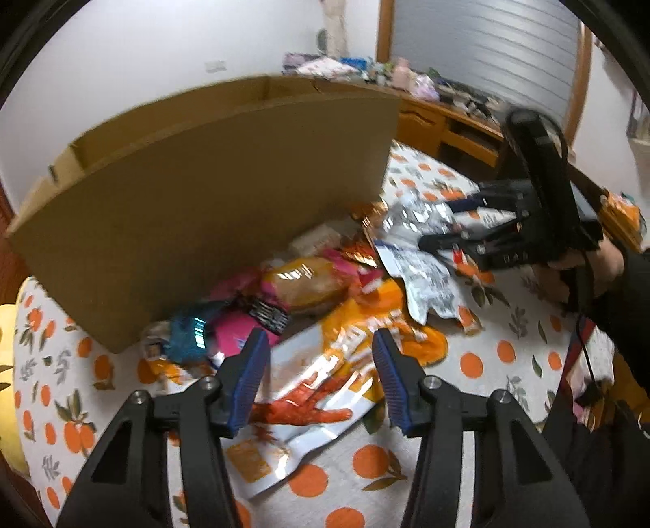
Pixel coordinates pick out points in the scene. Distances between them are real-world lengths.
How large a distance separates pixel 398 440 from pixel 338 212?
196 millimetres

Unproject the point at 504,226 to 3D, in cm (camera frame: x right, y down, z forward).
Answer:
(14.6, -3.4, 15.9)

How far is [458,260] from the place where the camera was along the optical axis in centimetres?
21.6

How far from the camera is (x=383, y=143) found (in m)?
0.211

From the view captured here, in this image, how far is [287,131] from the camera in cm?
13.3

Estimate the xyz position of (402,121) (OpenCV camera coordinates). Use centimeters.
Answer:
(46.6, -86.3, 122.0)

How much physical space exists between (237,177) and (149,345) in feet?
0.408

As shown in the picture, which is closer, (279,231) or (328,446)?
(328,446)

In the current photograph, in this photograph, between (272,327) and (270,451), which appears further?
(272,327)

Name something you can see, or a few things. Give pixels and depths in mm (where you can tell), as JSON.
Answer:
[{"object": "closed grey blind", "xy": [487, 48]}, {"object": "orange snack bag", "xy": [325, 377], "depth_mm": 126}]

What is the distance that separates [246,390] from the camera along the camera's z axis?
0.081 metres

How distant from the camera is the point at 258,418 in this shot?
10.9cm

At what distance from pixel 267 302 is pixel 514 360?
19.4 centimetres

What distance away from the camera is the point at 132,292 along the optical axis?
0.120 m

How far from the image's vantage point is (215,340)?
13.6 centimetres

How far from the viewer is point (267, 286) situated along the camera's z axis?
0.480ft

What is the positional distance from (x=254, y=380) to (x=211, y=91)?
352 mm

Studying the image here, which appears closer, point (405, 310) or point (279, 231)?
point (405, 310)
